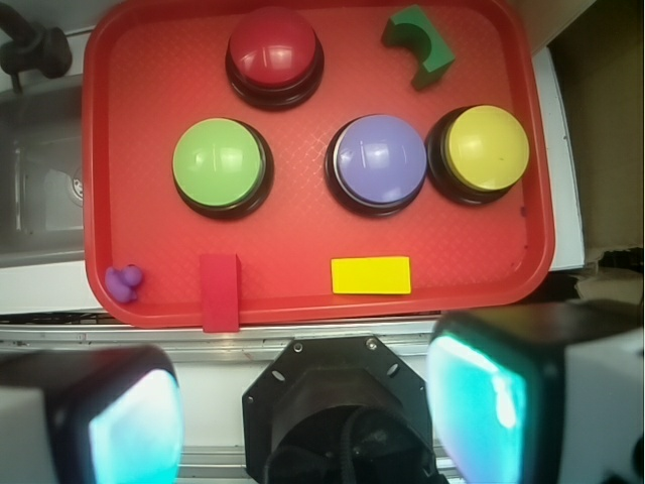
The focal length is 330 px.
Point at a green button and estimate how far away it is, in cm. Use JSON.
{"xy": [218, 163], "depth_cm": 28.4}
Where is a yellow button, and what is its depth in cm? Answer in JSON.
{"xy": [487, 141], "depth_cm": 27.5}
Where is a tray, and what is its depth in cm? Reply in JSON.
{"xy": [155, 76], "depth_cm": 31.6}
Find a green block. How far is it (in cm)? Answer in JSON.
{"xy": [410, 30], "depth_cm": 28.8}
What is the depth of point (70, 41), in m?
0.323
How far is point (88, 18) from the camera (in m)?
0.314
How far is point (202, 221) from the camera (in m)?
0.314
